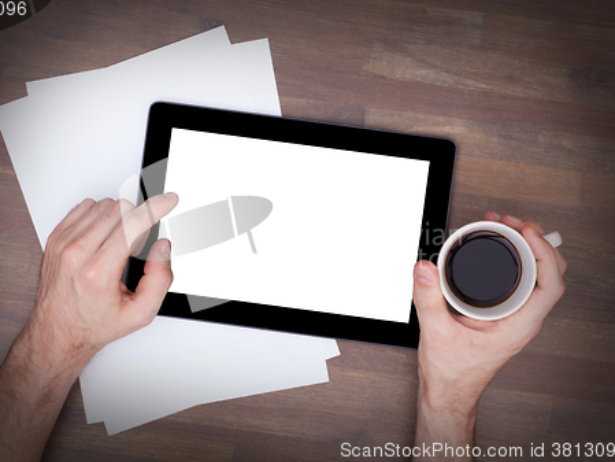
The overall length of the tablet computer @ column 293, row 221 works out to 257mm.
Width-wise, the white coffee mug @ column 523, row 277 comes in at 90mm.
Looking at the sheet of white paper @ column 96, row 165 and the white coffee mug @ column 523, row 277, the camera sits closer to the white coffee mug.
The sheet of white paper @ column 96, row 165 has a width of 243mm.
